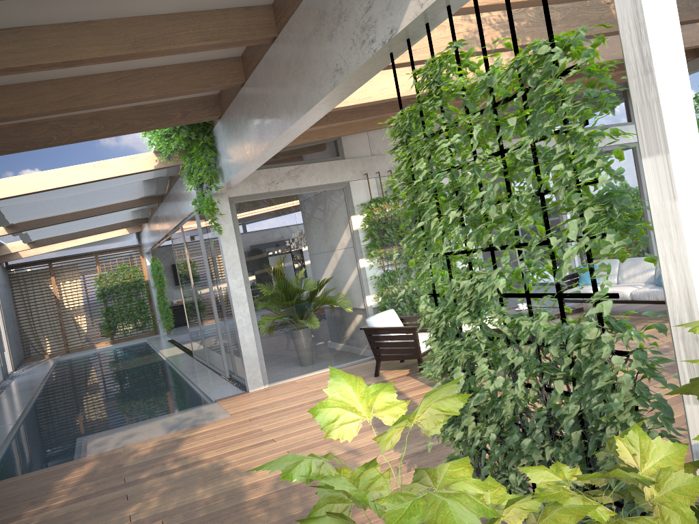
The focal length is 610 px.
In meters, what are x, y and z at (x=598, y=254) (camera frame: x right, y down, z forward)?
(0.87, -0.03, 2.12)

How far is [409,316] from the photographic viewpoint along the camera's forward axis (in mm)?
8194

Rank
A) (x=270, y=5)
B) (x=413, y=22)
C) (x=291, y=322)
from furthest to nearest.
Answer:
(x=291, y=322), (x=270, y=5), (x=413, y=22)

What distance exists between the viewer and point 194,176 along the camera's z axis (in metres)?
8.00

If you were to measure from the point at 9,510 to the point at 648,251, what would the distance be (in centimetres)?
1064

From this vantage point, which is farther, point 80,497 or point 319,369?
point 319,369

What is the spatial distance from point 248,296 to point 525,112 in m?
6.43

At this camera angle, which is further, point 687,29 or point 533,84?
point 687,29

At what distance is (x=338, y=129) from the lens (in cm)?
835

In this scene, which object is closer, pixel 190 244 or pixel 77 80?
pixel 77 80

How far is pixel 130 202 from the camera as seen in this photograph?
12937 mm

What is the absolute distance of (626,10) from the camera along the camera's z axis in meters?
1.91

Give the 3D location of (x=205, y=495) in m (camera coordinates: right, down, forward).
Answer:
(-1.11, 1.80, 4.66)

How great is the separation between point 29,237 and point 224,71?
1140 cm

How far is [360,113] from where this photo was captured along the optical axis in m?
7.51

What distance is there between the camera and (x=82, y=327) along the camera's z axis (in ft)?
66.7

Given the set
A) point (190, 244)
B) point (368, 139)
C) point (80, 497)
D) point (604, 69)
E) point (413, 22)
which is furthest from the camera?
point (190, 244)

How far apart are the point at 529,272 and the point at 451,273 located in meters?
0.65

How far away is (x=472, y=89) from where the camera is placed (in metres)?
2.74

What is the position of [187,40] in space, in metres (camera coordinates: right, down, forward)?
(-1.20, -1.64, 4.49)

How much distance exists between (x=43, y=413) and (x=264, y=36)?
26.3 ft

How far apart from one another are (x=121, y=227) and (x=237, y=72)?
482 inches

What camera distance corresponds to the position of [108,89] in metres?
5.33
